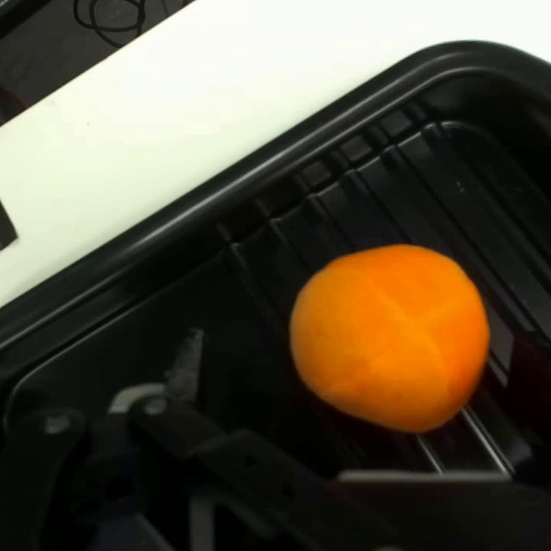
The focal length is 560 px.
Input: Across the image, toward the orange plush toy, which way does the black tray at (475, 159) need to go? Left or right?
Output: left
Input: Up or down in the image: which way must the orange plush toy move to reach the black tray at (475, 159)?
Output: up
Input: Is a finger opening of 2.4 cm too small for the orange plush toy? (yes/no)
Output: yes
